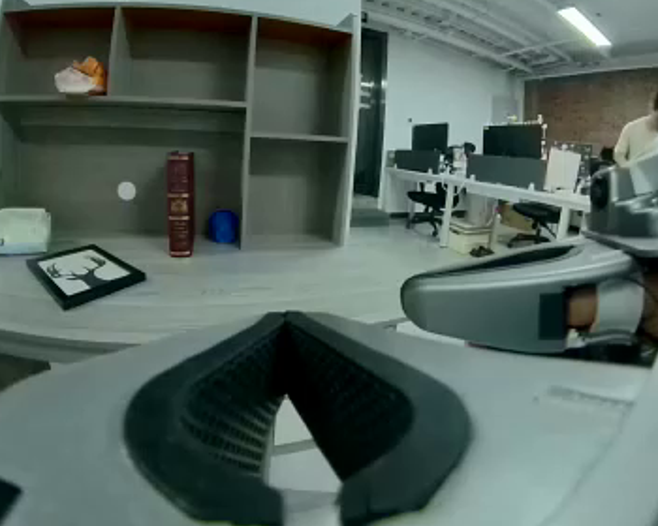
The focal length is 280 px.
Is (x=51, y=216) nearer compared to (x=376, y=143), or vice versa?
(x=51, y=216)

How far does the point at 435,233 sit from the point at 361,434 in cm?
363.0

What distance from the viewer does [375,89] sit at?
3.20 meters

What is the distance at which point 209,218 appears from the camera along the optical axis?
26.83 inches

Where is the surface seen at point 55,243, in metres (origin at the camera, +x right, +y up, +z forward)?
(-0.612, 0.002, 0.475)

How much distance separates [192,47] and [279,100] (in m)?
0.27

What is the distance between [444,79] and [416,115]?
2.589 ft

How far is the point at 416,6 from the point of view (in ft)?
7.97

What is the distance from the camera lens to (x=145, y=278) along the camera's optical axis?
0.44 metres

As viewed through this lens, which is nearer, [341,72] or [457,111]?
[341,72]

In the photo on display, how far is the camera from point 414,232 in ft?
11.52

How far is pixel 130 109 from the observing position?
1.664 feet

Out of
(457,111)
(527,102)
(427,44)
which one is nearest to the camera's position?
(427,44)

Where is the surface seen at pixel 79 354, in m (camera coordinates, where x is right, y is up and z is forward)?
(-0.305, -0.140, 0.290)

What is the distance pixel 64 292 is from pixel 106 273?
8.7 cm

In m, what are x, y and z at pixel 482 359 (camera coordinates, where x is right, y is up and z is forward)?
(0.040, -0.027, 0.075)

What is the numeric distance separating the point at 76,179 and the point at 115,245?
22.3 centimetres

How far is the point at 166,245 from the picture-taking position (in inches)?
23.64

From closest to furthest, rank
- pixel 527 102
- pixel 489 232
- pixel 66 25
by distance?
pixel 66 25, pixel 489 232, pixel 527 102

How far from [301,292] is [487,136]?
8.690ft

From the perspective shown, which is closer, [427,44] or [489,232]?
[489,232]

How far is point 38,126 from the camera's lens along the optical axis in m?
0.42

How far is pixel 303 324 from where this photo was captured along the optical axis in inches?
4.48
